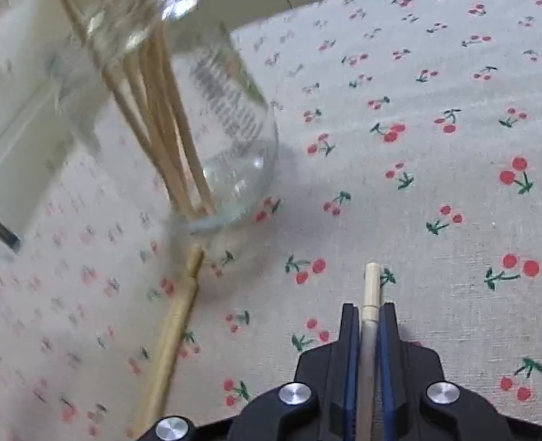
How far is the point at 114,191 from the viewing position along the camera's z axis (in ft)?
0.939

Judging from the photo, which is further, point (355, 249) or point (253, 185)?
point (253, 185)

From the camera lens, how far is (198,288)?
0.183 m

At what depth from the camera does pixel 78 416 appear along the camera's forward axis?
0.563ft

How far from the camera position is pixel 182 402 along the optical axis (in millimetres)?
147

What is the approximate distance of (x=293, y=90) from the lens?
24.8 cm

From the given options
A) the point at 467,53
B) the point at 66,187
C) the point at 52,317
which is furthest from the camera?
the point at 66,187

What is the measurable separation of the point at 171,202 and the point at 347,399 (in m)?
0.148

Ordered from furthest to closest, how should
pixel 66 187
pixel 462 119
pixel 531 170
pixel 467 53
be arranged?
pixel 66 187 → pixel 467 53 → pixel 462 119 → pixel 531 170

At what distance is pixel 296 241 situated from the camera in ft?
0.554

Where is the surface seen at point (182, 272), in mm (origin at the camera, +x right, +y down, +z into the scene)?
(-45, 25, 195)

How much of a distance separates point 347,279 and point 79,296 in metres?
0.178

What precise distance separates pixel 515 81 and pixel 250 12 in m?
1.034

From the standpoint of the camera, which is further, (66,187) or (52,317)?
(66,187)

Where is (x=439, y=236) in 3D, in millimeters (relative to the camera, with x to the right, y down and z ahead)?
(61, 6, 134)

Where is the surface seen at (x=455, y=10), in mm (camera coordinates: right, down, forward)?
(118, -146, 221)

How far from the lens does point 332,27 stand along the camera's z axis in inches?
11.16

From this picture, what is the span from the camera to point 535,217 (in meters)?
0.117

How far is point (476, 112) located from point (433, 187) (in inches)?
1.92

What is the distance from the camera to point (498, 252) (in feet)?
0.388

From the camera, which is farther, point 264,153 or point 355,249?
point 264,153

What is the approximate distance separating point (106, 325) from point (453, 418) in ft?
0.616

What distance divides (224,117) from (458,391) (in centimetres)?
13.4
